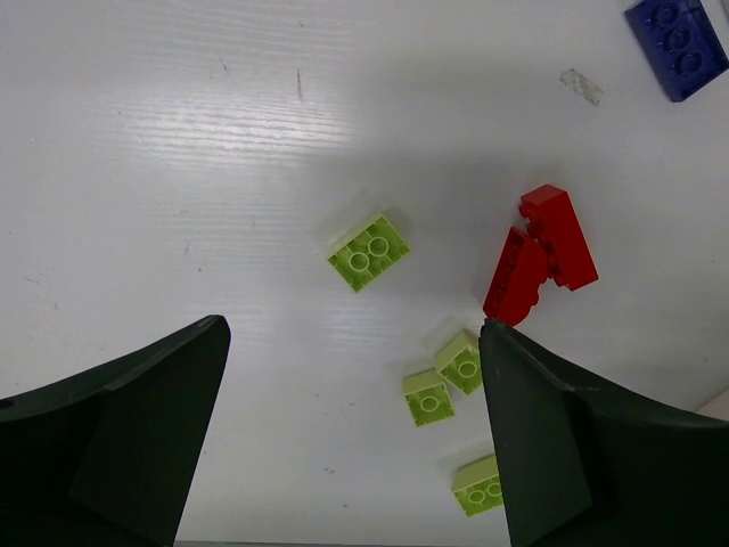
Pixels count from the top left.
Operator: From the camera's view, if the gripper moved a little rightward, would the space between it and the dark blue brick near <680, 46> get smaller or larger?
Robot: Smaller.
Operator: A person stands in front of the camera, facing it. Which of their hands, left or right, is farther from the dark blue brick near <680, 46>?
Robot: Right.
